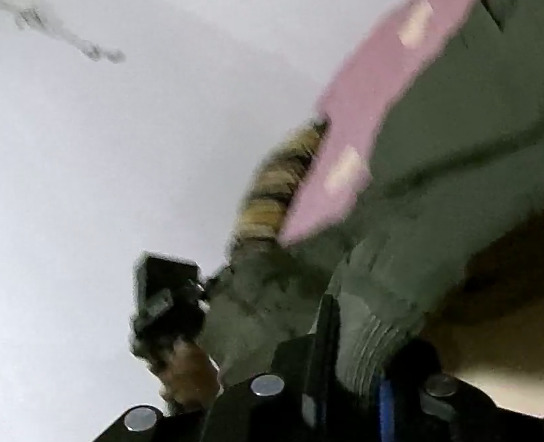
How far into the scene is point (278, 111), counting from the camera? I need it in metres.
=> 1.46
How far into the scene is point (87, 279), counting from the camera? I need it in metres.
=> 1.26
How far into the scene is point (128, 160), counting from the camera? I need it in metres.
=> 1.31
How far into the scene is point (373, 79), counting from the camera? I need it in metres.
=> 0.82
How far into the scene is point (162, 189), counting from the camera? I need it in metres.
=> 1.33
